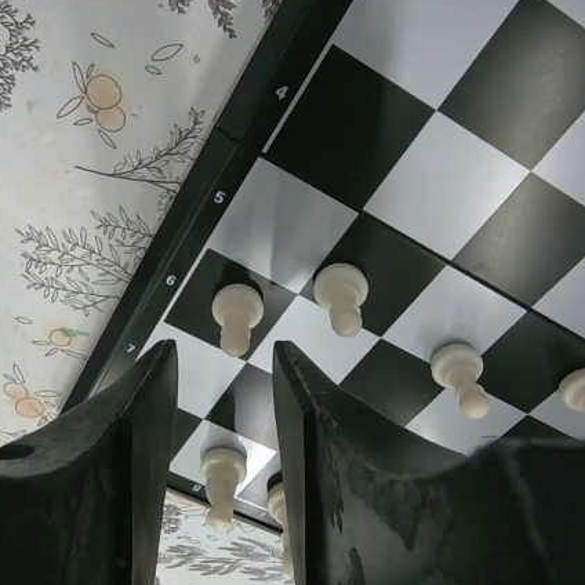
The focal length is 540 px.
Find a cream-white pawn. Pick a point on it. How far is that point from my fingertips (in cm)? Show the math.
Where the fingertips would meet: pixel (221, 357), depth ≈ 14.9 cm
Cream-white pawn: pixel (224, 467), depth ≈ 20.2 cm
Forward = object depth - fingertip depth = 20.2 - 14.9 = 5.3 cm
Right of the fingertips ≈ 0.0 cm
Down from the fingertips ≈ 4.8 cm
Straight-line distance = sqrt(forward^2 + right^2 + down^2) = sqrt(5.3^2 + 0.0^2 + 4.8^2) = 7.2 cm
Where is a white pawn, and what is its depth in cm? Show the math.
Position in the image: (239, 309)
Edge pixels: (215, 320), (260, 320)
Apparent size = 260 - 215 = 45 px
Real size ≈ 1.4 cm
Depth = focal length * real size / apparent size = 540 * 1.4 / 45 = 16.8 cm
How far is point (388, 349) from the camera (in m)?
0.176
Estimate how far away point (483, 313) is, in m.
0.166
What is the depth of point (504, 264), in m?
0.157
